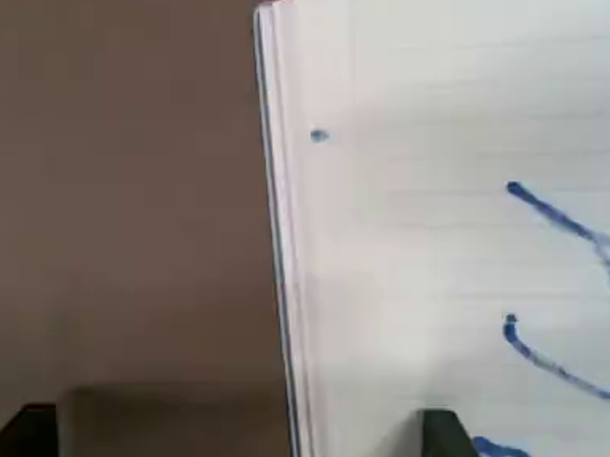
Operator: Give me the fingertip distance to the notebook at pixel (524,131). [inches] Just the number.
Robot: 3.8
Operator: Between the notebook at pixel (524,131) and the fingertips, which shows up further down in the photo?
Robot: the fingertips
